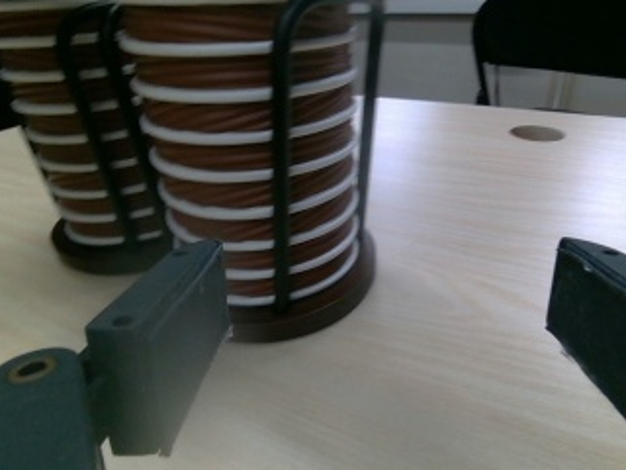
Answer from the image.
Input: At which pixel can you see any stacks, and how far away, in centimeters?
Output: (241, 147), 15 cm
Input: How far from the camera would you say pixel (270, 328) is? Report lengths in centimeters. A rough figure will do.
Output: 18
